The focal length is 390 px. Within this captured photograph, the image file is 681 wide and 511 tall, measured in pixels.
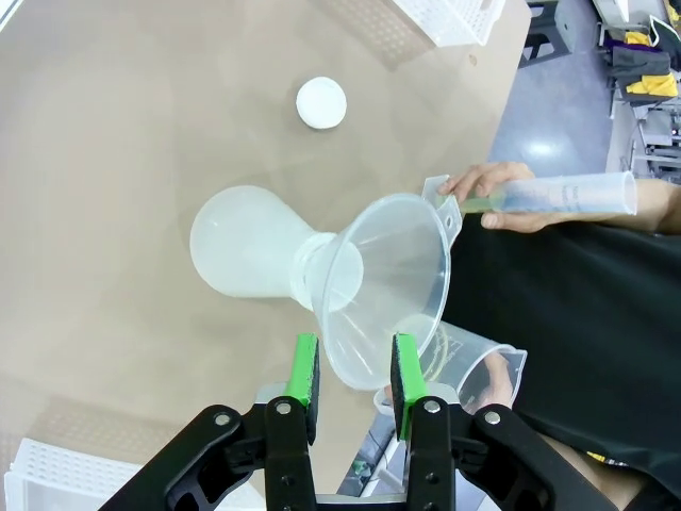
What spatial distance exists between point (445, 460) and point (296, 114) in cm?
35.5

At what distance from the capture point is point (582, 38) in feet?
8.368

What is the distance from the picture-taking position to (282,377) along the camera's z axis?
0.411 metres

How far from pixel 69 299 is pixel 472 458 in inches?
13.00

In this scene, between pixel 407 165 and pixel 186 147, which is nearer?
pixel 186 147

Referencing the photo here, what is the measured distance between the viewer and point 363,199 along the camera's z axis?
1.414ft

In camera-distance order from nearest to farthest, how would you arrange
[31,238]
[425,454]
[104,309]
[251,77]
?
[425,454] < [31,238] < [104,309] < [251,77]

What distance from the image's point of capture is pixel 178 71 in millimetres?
297

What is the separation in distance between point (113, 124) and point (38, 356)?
0.218 metres

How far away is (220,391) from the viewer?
372mm

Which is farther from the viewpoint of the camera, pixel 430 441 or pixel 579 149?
pixel 579 149

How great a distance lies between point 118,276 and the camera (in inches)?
11.85

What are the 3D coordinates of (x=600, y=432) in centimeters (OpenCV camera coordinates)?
(28.3, 18.7, 33.0)

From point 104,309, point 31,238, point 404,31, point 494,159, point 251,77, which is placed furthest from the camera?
point 494,159

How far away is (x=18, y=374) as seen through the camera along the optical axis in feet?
0.824

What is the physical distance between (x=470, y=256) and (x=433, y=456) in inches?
18.87

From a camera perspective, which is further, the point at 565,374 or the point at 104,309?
the point at 565,374

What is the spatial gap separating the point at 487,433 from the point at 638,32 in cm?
387.5

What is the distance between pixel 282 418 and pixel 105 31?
349mm

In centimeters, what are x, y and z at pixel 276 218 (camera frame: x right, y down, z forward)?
(-4.9, -3.2, 27.3)

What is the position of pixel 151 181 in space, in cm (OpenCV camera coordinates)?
(-16.8, -7.1, 30.5)

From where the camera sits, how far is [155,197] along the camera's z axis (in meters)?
0.309

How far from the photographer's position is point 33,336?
0.259 metres
